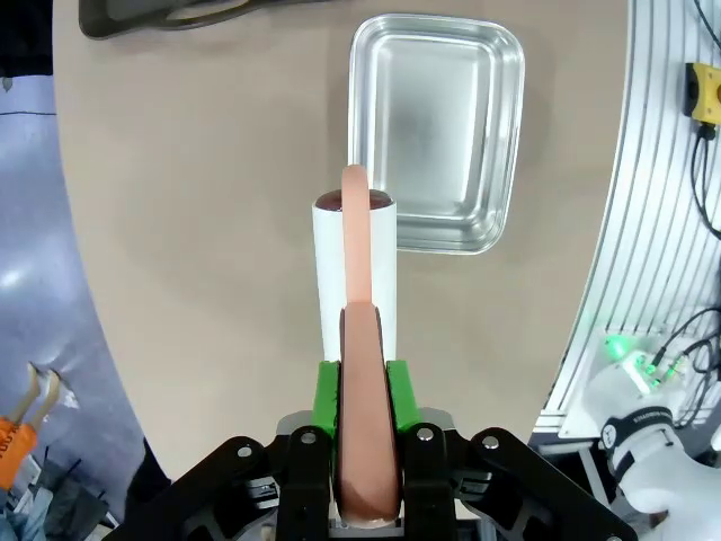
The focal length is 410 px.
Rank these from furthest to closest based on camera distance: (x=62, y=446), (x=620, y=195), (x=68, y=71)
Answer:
(x=62, y=446) > (x=620, y=195) > (x=68, y=71)

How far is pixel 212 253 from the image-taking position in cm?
41.5

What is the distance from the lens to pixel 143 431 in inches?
23.16

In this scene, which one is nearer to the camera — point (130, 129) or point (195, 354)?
point (130, 129)

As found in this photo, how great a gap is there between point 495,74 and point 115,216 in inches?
16.48

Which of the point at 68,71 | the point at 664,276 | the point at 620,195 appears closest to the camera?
the point at 68,71

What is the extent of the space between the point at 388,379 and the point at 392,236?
8.2 centimetres

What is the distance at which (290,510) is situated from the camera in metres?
0.079

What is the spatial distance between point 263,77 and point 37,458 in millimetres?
3695

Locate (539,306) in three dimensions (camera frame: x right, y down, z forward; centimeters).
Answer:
(19.0, 3.1, 40.6)

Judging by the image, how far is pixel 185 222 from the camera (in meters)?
0.402

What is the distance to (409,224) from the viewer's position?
1.187 feet

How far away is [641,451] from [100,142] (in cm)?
79.1

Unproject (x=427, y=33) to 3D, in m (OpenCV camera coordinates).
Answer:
(0.055, -0.198, 0.290)

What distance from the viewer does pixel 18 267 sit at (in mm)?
1584

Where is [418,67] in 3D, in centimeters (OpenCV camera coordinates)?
(5.0, -17.7, 31.3)

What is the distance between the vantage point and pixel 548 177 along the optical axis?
34.4 centimetres

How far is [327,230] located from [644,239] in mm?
537

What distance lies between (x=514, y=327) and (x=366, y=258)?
12.12 inches

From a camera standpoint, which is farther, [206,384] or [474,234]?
[206,384]

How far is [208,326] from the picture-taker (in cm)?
46.1

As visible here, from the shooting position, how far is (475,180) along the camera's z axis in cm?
35.3

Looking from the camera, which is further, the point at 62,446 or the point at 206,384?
the point at 62,446
